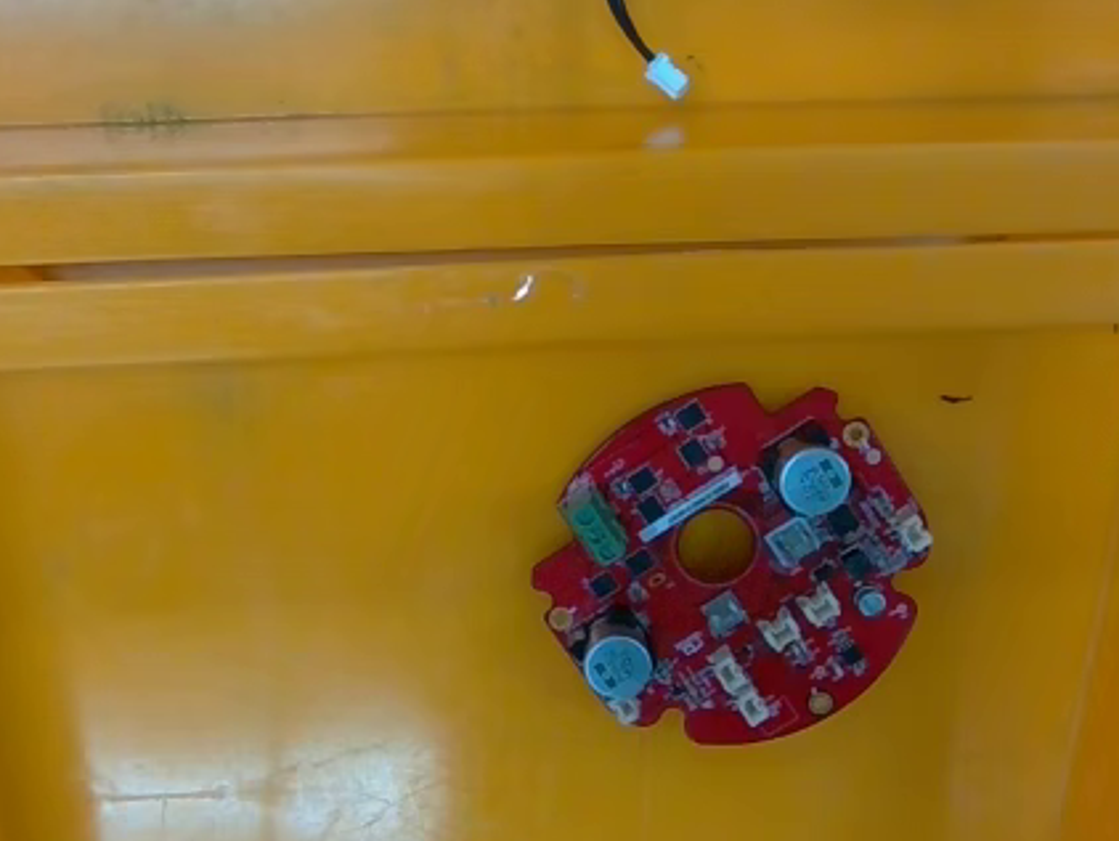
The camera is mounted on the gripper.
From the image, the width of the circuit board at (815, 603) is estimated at 3.5 inches.
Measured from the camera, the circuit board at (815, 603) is 9.8 inches away.
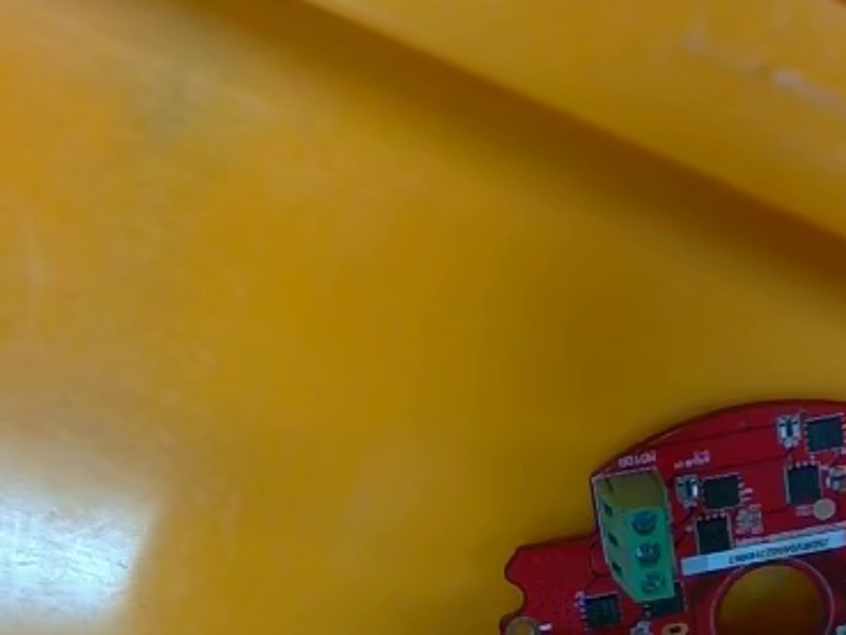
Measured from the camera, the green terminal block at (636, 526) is 5.3 inches away.
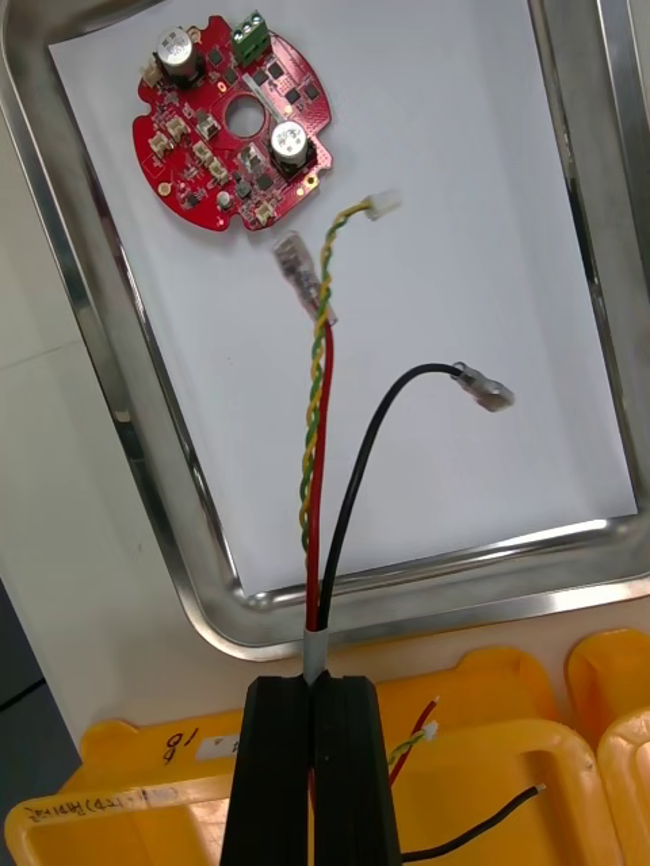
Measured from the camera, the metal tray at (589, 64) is 8.3 inches away.
